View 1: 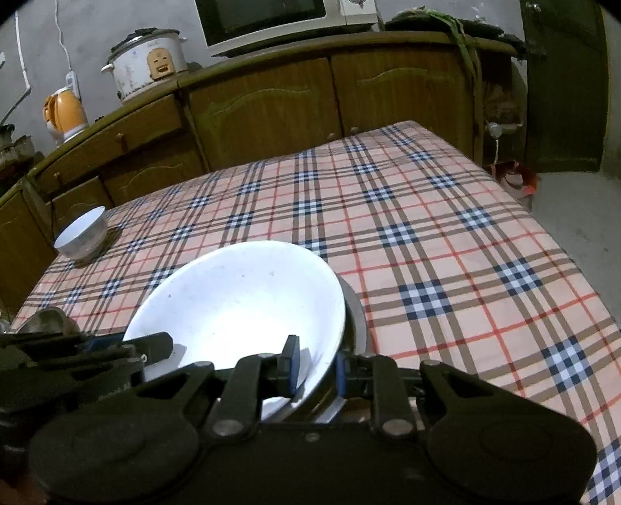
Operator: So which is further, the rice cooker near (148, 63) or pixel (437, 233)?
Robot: the rice cooker near (148, 63)
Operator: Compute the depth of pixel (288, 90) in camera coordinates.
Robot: approximately 633 mm
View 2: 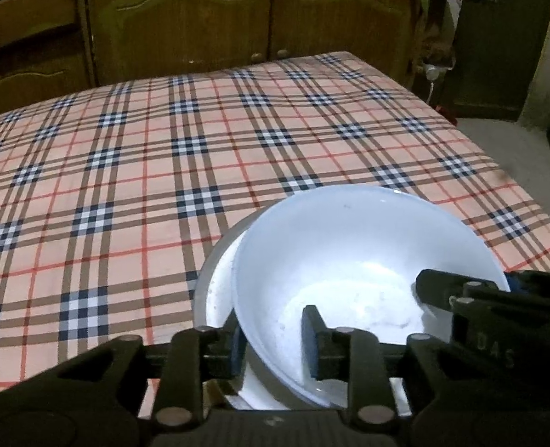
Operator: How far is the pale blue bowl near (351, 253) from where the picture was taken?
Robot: approximately 191 mm
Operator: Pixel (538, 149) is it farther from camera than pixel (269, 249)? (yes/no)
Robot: yes
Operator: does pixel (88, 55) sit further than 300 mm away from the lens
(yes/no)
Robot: yes
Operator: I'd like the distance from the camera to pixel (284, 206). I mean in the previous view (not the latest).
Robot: approximately 418 mm
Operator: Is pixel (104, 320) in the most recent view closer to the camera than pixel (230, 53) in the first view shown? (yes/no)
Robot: yes
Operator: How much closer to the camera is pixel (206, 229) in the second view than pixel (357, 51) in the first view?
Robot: 293 mm
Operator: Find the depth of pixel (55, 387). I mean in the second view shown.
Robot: approximately 59 mm
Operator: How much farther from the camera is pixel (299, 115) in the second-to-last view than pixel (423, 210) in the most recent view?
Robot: 494 mm
